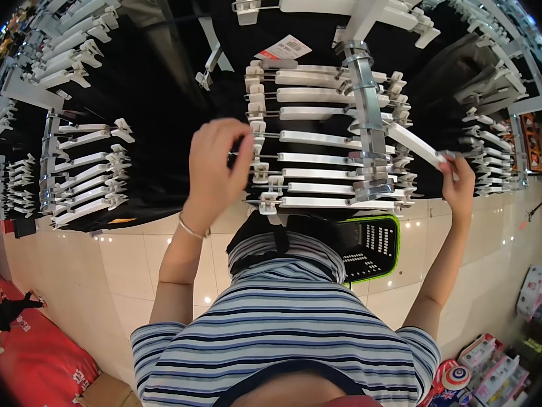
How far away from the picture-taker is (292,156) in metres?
0.28

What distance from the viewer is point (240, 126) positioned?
23.1cm

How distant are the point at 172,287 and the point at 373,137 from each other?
14.64 inches

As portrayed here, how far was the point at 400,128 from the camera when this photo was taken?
0.24m

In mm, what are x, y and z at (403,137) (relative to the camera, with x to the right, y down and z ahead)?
(196, -99, 254)

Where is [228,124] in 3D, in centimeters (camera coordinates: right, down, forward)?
(-4.8, -9.0, 22.3)

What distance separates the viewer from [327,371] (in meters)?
0.15

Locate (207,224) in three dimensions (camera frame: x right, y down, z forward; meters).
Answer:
(-0.080, 0.026, 0.256)

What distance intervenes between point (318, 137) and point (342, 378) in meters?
0.30

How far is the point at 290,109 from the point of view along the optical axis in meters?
0.29

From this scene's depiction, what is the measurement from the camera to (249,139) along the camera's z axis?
237mm

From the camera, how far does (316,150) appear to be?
0.34 meters

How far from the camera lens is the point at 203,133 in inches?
8.81

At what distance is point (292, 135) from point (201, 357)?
11.96 inches

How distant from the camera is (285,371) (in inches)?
6.03
